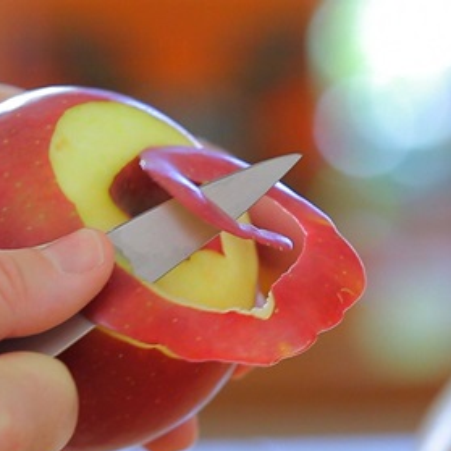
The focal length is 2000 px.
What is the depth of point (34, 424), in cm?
38.0
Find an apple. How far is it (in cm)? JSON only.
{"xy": [138, 317], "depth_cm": 39.0}
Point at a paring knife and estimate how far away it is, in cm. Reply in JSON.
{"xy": [164, 241], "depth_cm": 40.0}
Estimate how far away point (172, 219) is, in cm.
40.2
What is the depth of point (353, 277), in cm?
40.7
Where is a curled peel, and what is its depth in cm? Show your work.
Location: (283, 275)
Edge pixels: (89, 317), (358, 256)
Apparent span = sqrt((358 - 89)**2 + (317 - 256)**2) = 276 px
True span ~ 5.4 cm
Depth = focal length * true span / apparent span = 2000 * 5.4 / 276 = 39.1 cm
